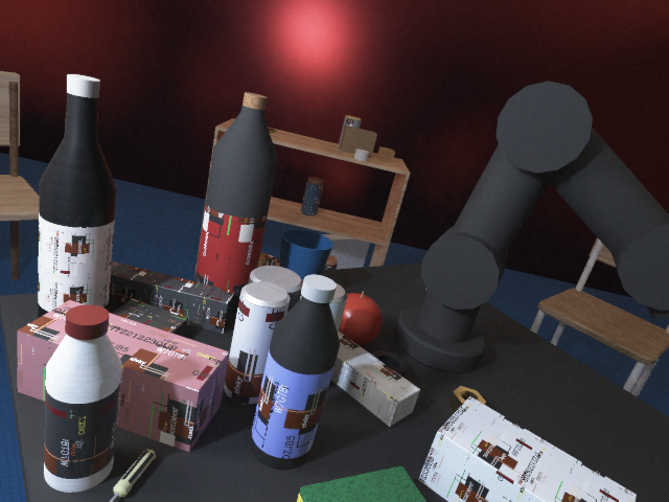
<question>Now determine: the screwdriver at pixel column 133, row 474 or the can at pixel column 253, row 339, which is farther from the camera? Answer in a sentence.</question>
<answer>Of the screwdriver at pixel column 133, row 474 and the can at pixel column 253, row 339, the more remote from the camera is the can.</answer>
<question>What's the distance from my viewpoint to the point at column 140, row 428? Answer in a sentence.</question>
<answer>The camera sees the point at column 140, row 428 at a depth of 47.0 centimeters.</answer>
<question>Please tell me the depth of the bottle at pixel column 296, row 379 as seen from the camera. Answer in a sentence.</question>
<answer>The depth of the bottle at pixel column 296, row 379 is 43.5 centimeters.</answer>
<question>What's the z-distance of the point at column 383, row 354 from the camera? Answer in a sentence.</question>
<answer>Relative to the camera, the point at column 383, row 354 sits at a depth of 67.7 centimeters.</answer>
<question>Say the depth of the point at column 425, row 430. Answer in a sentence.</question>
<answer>The point at column 425, row 430 sits 57.8 centimeters from the camera.</answer>
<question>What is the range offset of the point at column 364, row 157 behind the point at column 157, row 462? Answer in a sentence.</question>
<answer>Behind the point at column 157, row 462, at a greater camera distance, sits the point at column 364, row 157, by 129.6 centimeters.</answer>
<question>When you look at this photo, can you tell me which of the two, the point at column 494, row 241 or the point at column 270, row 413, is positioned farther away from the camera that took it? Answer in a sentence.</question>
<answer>Between the point at column 494, row 241 and the point at column 270, row 413, the object deeper in the scene is the point at column 494, row 241.</answer>
